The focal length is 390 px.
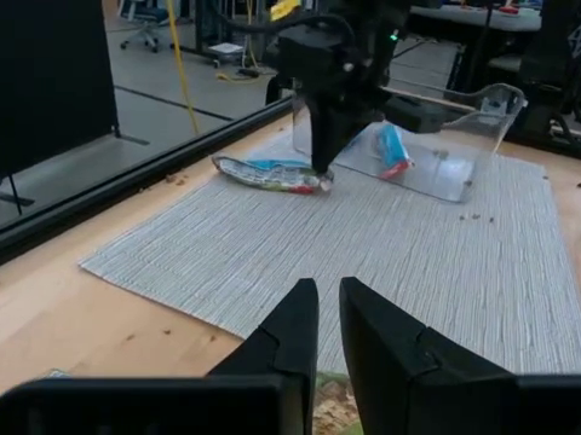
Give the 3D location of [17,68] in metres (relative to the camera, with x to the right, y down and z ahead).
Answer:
(-1.341, -0.735, 1.908)

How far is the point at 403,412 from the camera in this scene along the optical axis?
0.204 feet

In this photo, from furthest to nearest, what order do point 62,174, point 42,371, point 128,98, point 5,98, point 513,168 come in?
point 128,98, point 62,174, point 5,98, point 513,168, point 42,371

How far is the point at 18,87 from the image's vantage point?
76.54 inches

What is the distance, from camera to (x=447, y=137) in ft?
1.40

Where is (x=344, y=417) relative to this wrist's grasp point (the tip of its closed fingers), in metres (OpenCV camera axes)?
(0.017, 0.080, 0.085)

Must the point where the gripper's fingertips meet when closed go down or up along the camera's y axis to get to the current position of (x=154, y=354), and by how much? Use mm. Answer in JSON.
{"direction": "down", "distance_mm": 63}

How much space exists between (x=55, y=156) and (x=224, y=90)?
6.486ft

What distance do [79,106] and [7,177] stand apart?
586 mm

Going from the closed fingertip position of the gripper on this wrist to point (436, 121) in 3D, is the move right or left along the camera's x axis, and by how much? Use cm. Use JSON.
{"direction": "right", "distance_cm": 10.9}

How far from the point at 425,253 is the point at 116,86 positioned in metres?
3.90

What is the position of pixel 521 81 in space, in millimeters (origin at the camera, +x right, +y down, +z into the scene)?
(370, -218, 626)

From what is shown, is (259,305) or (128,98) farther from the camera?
(128,98)

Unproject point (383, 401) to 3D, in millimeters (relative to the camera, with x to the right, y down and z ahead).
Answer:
(17, 34, 72)

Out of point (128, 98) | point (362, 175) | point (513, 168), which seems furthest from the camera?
point (128, 98)

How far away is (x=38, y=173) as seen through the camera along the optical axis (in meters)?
2.18

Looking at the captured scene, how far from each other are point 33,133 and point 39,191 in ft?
1.11

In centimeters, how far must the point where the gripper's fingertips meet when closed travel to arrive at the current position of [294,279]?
19.9

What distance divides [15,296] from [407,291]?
28.2 centimetres

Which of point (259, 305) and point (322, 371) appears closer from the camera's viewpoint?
point (322, 371)

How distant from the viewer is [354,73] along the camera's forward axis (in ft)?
1.05

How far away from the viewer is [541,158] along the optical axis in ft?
1.97

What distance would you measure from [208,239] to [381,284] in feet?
0.49

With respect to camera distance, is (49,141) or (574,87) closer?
(574,87)

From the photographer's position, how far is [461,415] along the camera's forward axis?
0.04 meters

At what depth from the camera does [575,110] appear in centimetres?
63.6

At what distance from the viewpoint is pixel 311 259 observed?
331 millimetres
